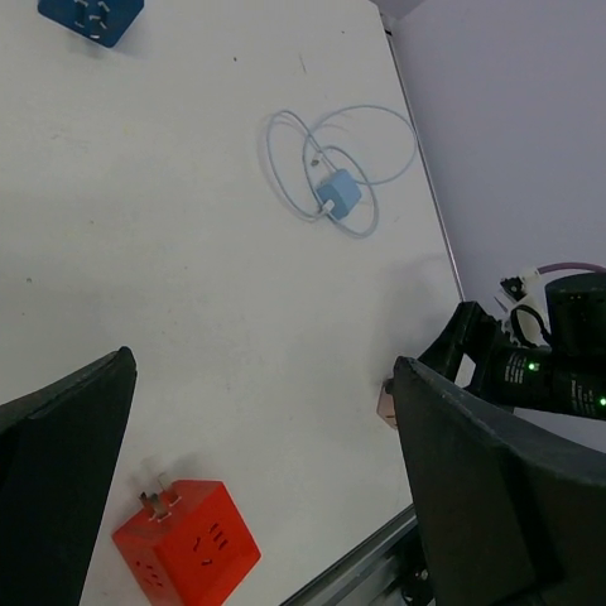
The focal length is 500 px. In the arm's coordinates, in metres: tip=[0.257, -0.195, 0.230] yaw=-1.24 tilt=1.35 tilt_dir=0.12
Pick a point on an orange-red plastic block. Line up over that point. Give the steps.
Orange-red plastic block: at (187, 556)
Going straight down, the gripper lands at: (21, 431)
Gap right in the picture ≈ 0.087 m
Gap up in the picture ≈ -0.067 m
Picture right, in the arm's axes = (cos(yaw), sin(yaw)) = (cos(-1.24), sin(-1.24)) = (0.325, -0.946)
Picture up, in the arm's axes = (-sin(yaw), cos(yaw)) = (0.946, 0.325)
Move = gap right * picture right + gap up * picture up = 0.087 * (0.325, -0.946) + (-0.067) * (0.946, 0.325) = (-0.035, -0.104) m
Goal = tip + move = (0.257, -0.195) + (-0.035, -0.104) = (0.222, -0.299) m
Distance to move = sqrt((-0.035)^2 + (-0.104)^2) = 0.110 m
Lined up before moving (within 0.02 m)? 0.110 >= 0.02, so no
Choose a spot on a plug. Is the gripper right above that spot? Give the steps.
Plug: at (102, 22)
Going straight down, the gripper lands at: (21, 431)
Gap right in the picture ≈ -0.016 m (measured in the arm's xy plane; from this camera angle, the point appears right of the landing spot)
Gap up in the picture ≈ 0.301 m
Picture right, in the arm's axes = (cos(yaw), sin(yaw)) = (cos(-1.24), sin(-1.24)) = (0.325, -0.946)
Picture up, in the arm's axes = (-sin(yaw), cos(yaw)) = (0.946, 0.325)
Move = gap right * picture right + gap up * picture up = -0.016 * (0.325, -0.946) + 0.301 * (0.946, 0.325) = (0.280, 0.113) m
Goal = tip + move = (0.257, -0.195) + (0.280, 0.113) = (0.537, -0.082) m
Distance to move = sqrt(0.280^2 + 0.113^2) = 0.302 m
Lined up (within 0.02 m)? 0.302 >= 0.02, so no
